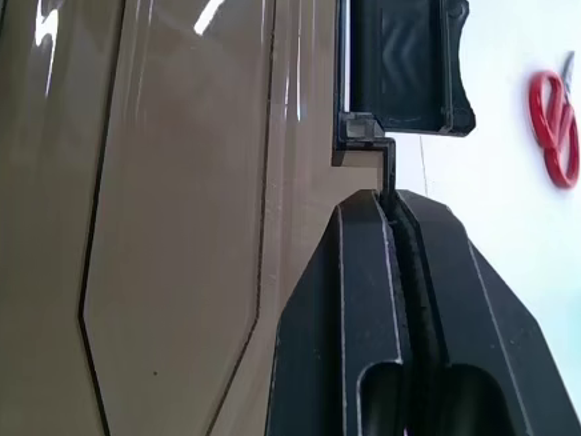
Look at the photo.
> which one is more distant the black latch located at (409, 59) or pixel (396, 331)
the black latch located at (409, 59)
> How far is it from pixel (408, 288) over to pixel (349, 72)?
about 5.6 cm
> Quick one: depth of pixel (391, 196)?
about 9.2 cm
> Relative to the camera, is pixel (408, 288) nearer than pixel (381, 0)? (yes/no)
yes
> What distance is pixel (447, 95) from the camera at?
about 10.8 cm
